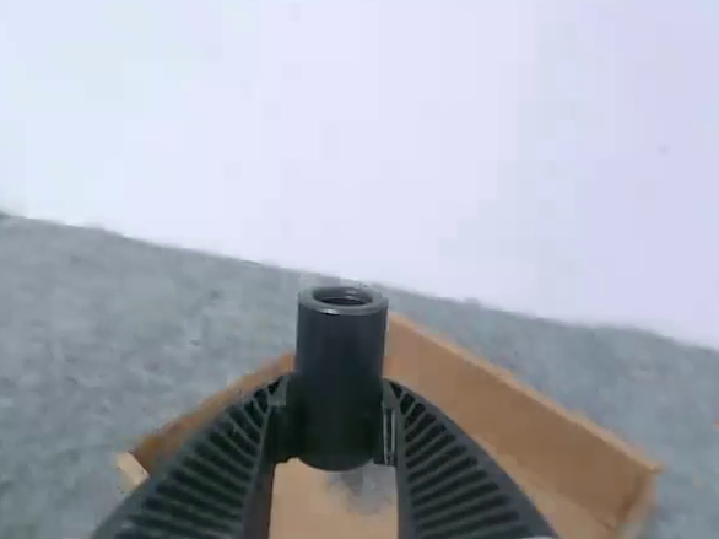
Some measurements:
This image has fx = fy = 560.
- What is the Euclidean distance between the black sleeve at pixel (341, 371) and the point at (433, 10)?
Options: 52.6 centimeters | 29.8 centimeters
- 29.8 centimeters
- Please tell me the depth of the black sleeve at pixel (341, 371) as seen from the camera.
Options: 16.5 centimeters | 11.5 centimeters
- 11.5 centimeters
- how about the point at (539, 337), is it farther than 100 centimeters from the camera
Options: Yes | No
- No
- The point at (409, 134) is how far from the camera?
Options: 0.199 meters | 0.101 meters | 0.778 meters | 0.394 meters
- 0.394 meters
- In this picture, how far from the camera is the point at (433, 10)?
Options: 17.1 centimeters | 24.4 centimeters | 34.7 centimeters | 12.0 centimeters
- 34.7 centimeters
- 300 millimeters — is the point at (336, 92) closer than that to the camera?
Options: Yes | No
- No
